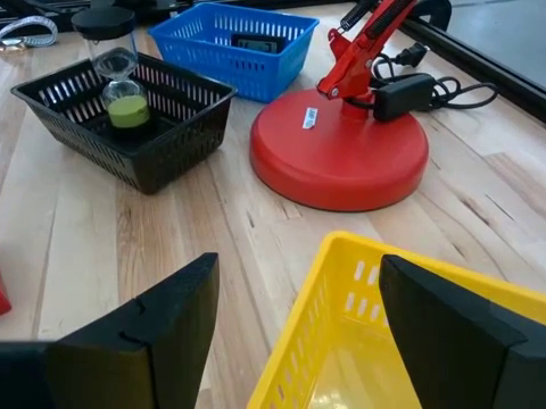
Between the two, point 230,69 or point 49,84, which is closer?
point 49,84

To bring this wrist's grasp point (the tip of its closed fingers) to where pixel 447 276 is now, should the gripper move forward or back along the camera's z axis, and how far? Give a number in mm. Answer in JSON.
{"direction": "forward", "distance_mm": 60}

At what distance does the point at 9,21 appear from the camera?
1.682 ft

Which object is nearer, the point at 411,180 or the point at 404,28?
the point at 411,180

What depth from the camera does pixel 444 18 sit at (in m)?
0.550

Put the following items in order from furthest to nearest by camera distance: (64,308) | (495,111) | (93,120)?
(495,111)
(93,120)
(64,308)

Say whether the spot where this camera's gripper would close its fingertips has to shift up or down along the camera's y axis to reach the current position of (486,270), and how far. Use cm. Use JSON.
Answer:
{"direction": "down", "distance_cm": 2.4}

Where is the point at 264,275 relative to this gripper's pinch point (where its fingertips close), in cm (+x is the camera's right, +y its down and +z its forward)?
(-1.4, 2.6, 12.5)

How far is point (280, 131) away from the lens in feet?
0.996

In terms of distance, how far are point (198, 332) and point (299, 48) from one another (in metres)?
0.361

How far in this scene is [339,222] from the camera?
0.268m

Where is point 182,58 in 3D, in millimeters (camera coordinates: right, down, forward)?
(-95, -153, 385)

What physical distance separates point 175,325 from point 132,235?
20.4 centimetres

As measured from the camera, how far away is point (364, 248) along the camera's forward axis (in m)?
0.180

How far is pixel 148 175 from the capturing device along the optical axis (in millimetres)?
261

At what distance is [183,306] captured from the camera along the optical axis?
0.240 ft

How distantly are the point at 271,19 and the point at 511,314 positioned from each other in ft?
1.411

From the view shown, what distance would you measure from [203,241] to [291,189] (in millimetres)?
75

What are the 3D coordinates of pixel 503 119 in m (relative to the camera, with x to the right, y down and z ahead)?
(0.228, -0.084, 0.369)

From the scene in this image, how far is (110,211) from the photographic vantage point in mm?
273

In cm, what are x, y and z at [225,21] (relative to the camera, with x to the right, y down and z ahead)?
(-5.8, -22.6, 45.3)

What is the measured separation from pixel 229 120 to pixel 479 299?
0.317m

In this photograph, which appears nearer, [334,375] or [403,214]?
[334,375]

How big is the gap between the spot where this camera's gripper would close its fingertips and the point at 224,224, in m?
0.162

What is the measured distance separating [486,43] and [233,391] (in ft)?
10.960

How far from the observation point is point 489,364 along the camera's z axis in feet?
0.204

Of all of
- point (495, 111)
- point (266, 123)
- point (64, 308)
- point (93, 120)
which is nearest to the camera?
point (64, 308)
